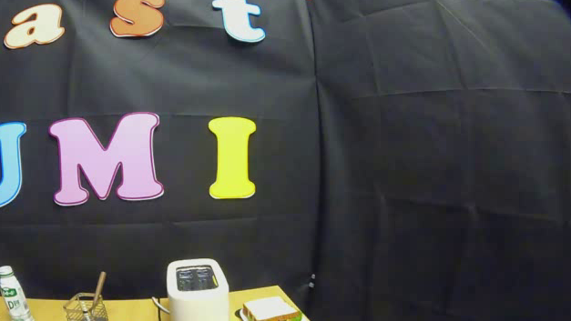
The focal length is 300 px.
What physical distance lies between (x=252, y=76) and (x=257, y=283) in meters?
0.89

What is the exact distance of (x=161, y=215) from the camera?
0.88 m

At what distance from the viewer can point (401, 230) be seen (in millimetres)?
860

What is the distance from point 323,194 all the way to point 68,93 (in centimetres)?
103.0

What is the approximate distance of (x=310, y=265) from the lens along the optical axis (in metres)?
1.13

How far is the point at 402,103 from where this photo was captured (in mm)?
899

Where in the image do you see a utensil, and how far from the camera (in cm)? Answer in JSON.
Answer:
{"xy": [101, 280], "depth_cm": 55.0}

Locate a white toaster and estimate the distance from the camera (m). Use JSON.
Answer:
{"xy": [197, 303], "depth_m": 0.471}

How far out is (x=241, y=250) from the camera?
3.263ft

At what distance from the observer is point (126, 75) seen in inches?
33.65

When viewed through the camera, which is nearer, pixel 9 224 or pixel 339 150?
pixel 9 224

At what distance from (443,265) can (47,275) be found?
1.28 m

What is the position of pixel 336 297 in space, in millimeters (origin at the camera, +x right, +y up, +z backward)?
(229, -578, -1005)

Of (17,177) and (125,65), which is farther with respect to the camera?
(125,65)

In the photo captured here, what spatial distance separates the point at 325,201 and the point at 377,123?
0.40 m

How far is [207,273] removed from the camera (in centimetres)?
60.7

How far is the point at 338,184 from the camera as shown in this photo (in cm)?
109.0

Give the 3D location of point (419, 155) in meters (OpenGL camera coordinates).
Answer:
(0.421, 0.030, -0.844)

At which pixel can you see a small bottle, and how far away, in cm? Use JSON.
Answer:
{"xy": [14, 299], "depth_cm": 38.4}
